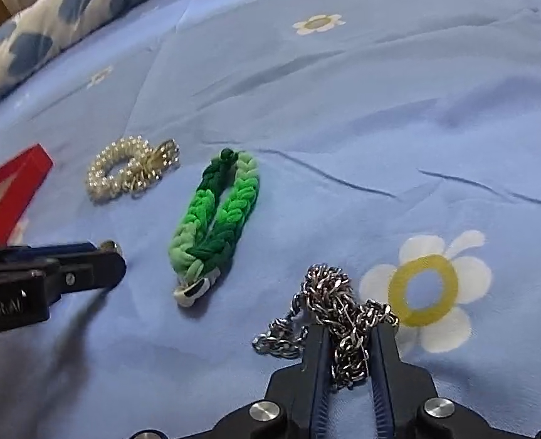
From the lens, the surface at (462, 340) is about 0.099 metres away.
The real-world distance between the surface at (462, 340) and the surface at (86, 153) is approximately 0.333 metres.
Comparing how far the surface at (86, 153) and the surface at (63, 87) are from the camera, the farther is the surface at (63, 87).
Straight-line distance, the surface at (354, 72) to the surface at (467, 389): 0.211 metres.
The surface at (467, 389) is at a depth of 0.089 metres.
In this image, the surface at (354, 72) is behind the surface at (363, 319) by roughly 0.124 metres.
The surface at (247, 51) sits 0.336 metres from the camera.
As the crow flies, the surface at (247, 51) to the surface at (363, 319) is 0.293 metres.
